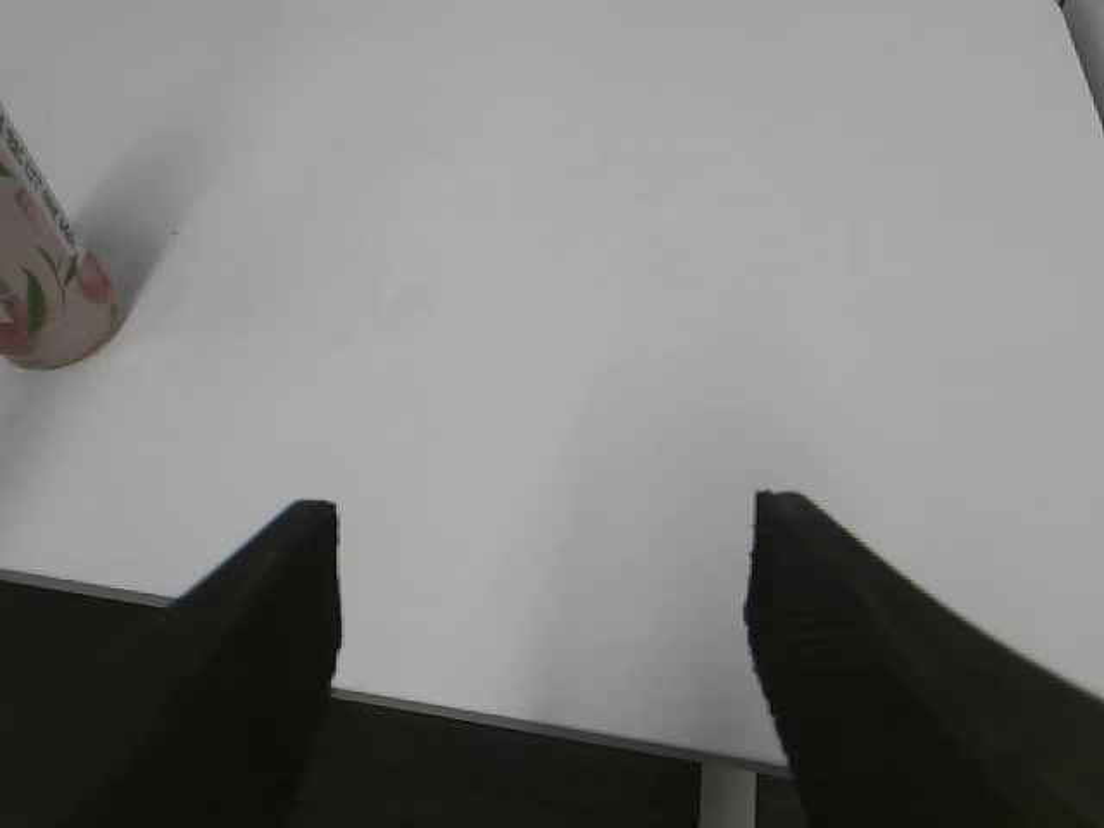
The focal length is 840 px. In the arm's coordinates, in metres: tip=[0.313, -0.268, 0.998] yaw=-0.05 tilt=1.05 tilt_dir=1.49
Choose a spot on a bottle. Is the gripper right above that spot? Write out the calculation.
Bottle: at (59, 309)
Going straight down, the gripper lands at: (506, 821)
Gap right in the image ~ -0.207 m
Gap up in the image ~ 0.208 m
Image right, in the arm's axes = (cos(yaw), sin(yaw)) = (cos(-0.05), sin(-0.05)) = (0.999, -0.050)
Image up, in the arm's axes = (-sin(yaw), cos(yaw)) = (0.050, 0.999)
Move = gap right * image right + gap up * image up = -0.207 * (0.999, -0.050) + 0.208 * (0.050, 0.999) = (-0.196, 0.218) m
New position = tip + move = (0.313, -0.268) + (-0.196, 0.218) = (0.117, -0.050) m
Distance to move = sqrt((-0.196)**2 + 0.218**2) = 0.293 m
Lined up (within 0.02 m)? 0.293 >= 0.02, so no
